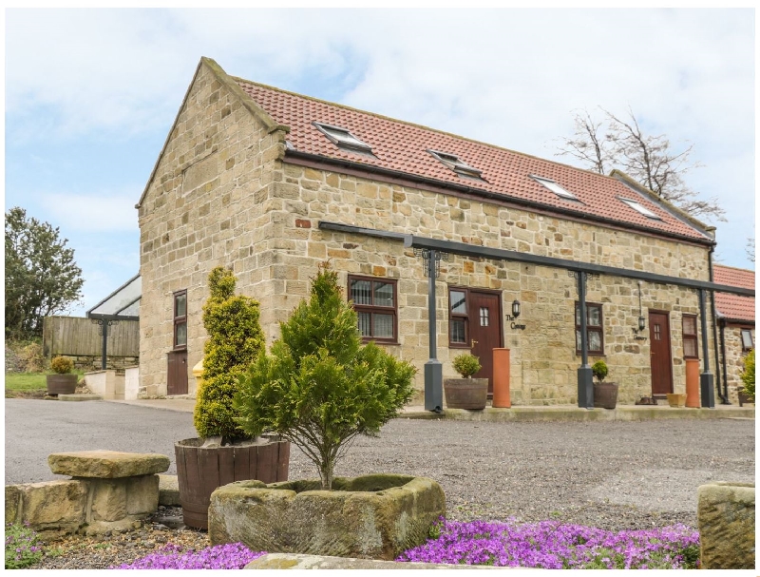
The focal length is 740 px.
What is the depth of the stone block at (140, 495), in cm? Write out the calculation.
Edges: (142, 475), (142, 515)
Real size ≈ 27.7 cm
Size in pixels = 515 - 475 = 40 px
Depth = focal length · real size / size in pixels = 740 · 27.7 / 40 = 512.5 cm
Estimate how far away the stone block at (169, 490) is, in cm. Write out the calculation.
Edges: (169, 474), (169, 506)
Real size ≈ 23.8 cm
Size in pixels = 506 - 474 = 32 px
Depth = focal length · real size / size in pixels = 740 · 23.8 / 32 = 550.4 cm
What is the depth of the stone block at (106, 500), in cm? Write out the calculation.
Edges: (108, 479), (108, 521)
Real size ≈ 28.8 cm
Size in pixels = 521 - 479 = 42 px
Depth = focal length · real size / size in pixels = 740 · 28.8 / 42 = 507.4 cm
